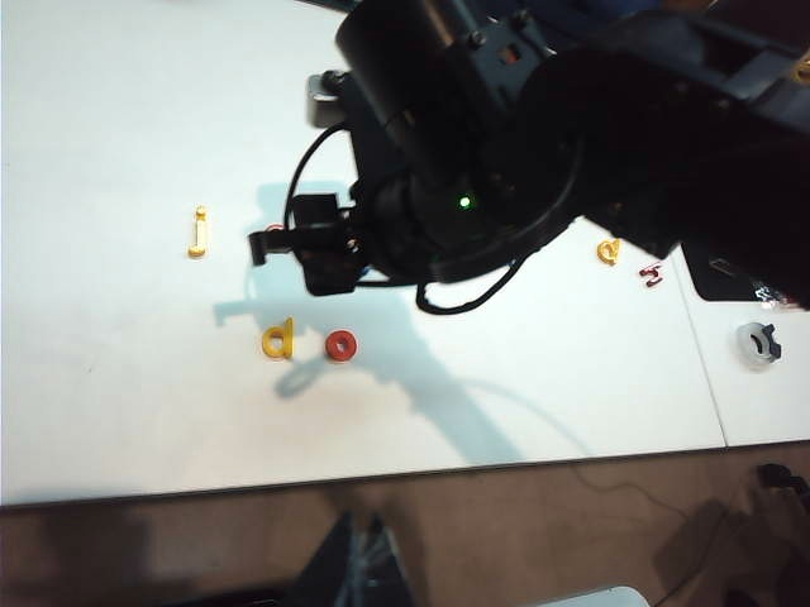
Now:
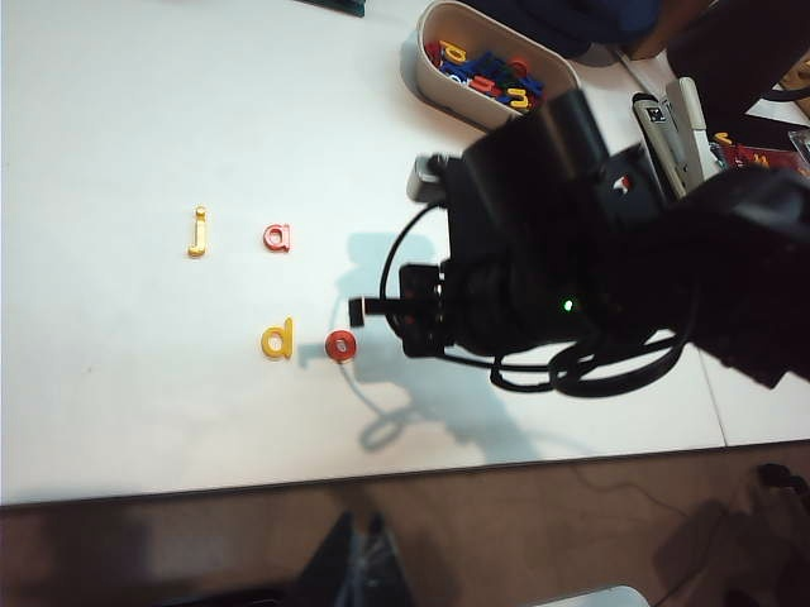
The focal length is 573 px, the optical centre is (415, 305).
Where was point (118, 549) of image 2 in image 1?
[118, 549]
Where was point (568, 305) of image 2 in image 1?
moved
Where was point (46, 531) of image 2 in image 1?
[45, 532]
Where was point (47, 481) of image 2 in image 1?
[47, 481]
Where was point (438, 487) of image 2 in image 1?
[438, 487]
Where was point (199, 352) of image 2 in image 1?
[199, 352]
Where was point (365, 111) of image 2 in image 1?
hidden
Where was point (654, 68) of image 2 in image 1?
hidden
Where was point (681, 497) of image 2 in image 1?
[681, 497]
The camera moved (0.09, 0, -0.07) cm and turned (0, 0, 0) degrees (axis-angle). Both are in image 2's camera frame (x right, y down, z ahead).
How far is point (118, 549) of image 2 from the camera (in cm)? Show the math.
In image 1: (118, 549)
Lens distortion: small
Without the rotation = (118, 549) rotated by (0, 0, 0) degrees = (118, 549)
Disparity in x = 118 - 118 = 0 px, too small to triangulate
Estimated depth: about 89.1 cm
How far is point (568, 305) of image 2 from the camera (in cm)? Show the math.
In image 1: it moved, so can't triangulate
Estimated depth: about 25.8 cm
